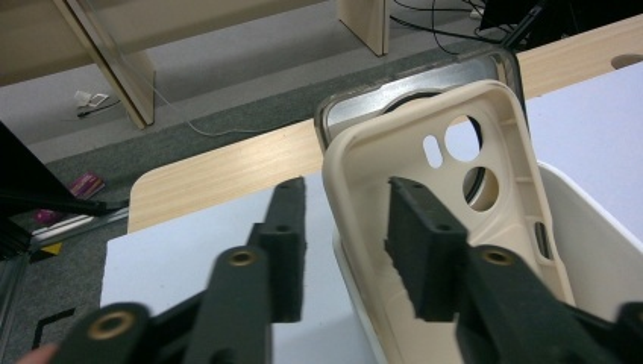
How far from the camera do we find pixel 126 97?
4.654 feet

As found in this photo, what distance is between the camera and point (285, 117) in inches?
57.48

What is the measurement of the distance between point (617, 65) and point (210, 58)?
1.939 metres

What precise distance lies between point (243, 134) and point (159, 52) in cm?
111.9

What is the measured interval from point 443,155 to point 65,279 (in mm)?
1325

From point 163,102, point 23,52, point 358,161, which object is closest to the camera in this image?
point 358,161

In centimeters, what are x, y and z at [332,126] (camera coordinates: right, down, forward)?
(0.4, -1.9, 11.0)

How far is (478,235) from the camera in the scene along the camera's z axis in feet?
0.424

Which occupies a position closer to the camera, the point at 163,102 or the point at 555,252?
the point at 555,252

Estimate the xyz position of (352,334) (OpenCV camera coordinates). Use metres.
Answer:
(0.018, 0.088, 0.191)

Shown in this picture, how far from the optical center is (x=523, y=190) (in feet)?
0.422

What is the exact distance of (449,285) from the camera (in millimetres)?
74

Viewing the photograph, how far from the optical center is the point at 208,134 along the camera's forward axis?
145.5cm

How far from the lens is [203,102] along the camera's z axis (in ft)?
5.341

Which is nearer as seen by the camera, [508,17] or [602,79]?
[602,79]

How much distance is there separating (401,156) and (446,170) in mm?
23

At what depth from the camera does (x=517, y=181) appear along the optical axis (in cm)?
12.9

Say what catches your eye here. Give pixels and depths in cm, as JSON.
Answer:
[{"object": "beige phone case", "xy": [455, 197], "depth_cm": 12.4}, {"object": "white bin", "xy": [592, 220], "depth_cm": 12.2}]
